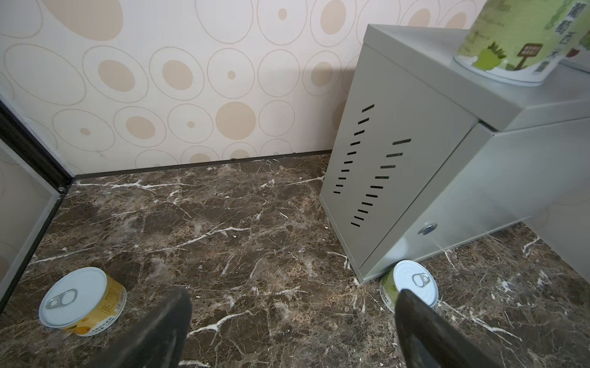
**Relative to the gripper, how far over to the left or right is the yellow tin at x=80, y=299? Measure in centimetres. A rough figure will do.**
Left: 30 centimeters.

**What's the forward offset of the yellow tin at x=80, y=299 from the fingertips along the tool axis? Measure in centimetres. A rough figure will do.**
13 centimeters.

